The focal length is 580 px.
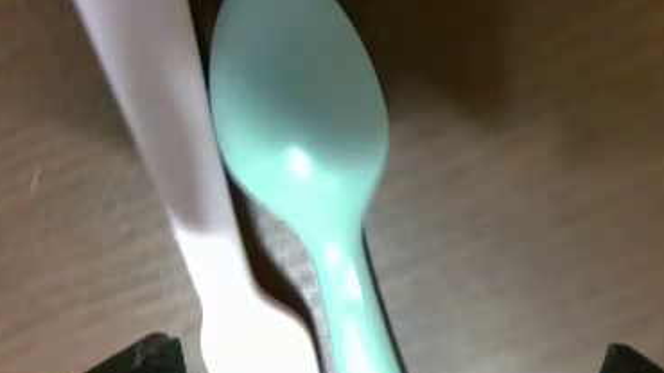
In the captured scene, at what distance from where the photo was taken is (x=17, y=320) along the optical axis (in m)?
0.14

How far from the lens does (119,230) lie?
13.1cm

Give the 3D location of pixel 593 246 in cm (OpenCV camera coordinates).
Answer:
(6.1, 1.4, 13.2)

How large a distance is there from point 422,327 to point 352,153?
0.05 metres

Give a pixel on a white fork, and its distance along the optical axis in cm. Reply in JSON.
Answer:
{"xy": [203, 268], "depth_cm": 12.6}

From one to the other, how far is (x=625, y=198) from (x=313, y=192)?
0.07 meters

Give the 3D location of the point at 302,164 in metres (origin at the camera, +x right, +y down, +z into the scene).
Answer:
(-0.005, -0.004, 0.114)

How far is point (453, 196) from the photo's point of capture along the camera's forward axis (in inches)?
5.03

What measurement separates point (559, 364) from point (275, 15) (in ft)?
0.36

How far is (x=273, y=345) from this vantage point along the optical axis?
134mm

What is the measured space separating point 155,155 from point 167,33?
2.4cm

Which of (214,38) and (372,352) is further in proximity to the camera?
(372,352)

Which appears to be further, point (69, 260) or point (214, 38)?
point (69, 260)

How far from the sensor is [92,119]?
12.3 cm

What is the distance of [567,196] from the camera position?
127 mm

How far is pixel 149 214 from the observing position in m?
0.13

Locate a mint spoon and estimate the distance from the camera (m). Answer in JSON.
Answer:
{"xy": [300, 106], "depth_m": 0.111}

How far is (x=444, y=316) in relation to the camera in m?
0.14
